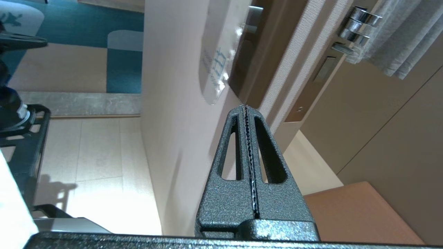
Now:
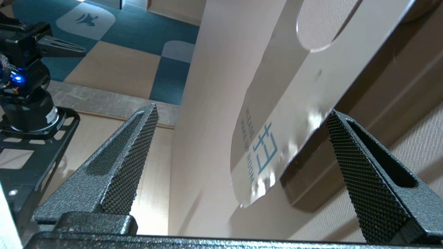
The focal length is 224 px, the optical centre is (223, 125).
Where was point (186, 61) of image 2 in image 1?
[135, 50]
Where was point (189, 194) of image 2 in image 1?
[170, 160]
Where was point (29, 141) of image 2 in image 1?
[7, 138]
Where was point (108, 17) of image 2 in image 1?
[34, 14]
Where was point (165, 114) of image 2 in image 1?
[127, 104]
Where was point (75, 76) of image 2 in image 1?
[17, 82]
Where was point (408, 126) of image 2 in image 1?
[289, 33]
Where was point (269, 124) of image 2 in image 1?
[219, 48]
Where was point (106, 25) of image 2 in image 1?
[35, 23]
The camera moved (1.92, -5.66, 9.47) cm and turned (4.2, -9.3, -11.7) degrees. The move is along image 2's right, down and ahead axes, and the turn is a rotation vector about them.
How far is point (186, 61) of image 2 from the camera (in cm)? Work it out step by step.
In image 1: (135, 50)
Lens distortion: small
With the camera's turn undone = (135, 50) rotated by (-4.2, 9.3, 11.7) degrees = (190, 59)
Shift in x = 190 - 186 = 4 px, too small to triangulate
Depth ≈ 201.6 cm
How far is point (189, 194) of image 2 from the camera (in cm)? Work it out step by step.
In image 1: (170, 160)
Lens distortion: small
With the camera's turn undone = (170, 160) rotated by (-4.2, 9.3, 11.7) degrees = (199, 168)
Shift in y = 168 - 194 = -26 px
Pixels from centre = 168 - 125 = 43 px
Depth = (focal length × move down - pixels from centre × move ahead) / shift = (224 × (-5.66) - 43 × 9.47) / (-26) = (-1267.84 - 407.21) / (-26) = -1675.05 / (-26) = 64.4 cm
